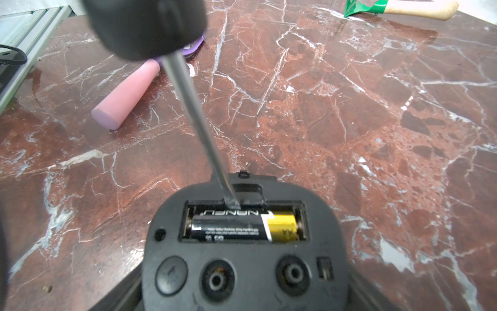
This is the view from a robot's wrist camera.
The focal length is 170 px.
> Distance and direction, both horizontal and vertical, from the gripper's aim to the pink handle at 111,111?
That's 5.3 inches to the left and 1.8 inches up.
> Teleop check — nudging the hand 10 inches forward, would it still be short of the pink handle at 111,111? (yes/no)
No
